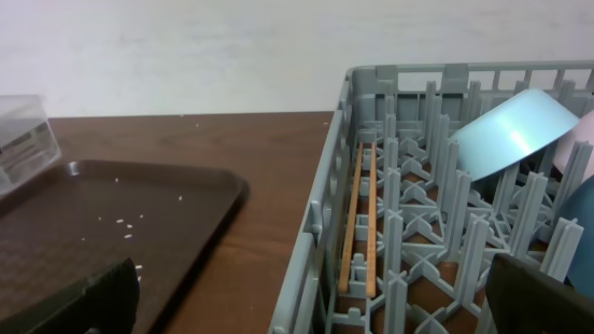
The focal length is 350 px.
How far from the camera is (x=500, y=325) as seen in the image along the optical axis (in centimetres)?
8.4

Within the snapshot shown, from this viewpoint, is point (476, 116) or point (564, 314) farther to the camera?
point (476, 116)

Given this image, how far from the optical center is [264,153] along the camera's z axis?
0.51 meters

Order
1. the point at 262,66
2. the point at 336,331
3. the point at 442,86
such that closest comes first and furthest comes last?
the point at 336,331 < the point at 442,86 < the point at 262,66

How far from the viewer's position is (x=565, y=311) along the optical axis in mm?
66

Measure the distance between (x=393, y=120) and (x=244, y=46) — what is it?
28.5 centimetres

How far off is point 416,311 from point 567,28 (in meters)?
0.50

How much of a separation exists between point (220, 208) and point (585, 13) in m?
0.57

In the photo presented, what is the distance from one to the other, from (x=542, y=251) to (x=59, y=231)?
1.604 ft

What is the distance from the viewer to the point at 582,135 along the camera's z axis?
0.32 metres

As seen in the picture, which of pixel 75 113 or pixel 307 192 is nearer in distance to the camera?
pixel 307 192

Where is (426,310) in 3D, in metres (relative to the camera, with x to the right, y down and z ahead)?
(0.099, 0.110, 0.265)

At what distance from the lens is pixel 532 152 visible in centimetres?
28.6

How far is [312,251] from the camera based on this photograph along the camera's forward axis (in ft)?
0.71

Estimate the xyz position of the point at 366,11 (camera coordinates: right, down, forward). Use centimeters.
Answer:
(10.7, -23.9, 52.5)

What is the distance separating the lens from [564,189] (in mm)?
306

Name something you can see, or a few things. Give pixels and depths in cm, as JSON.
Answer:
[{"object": "chopsticks", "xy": [372, 222], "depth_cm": 33.7}]

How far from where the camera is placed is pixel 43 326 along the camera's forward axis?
6.6 centimetres
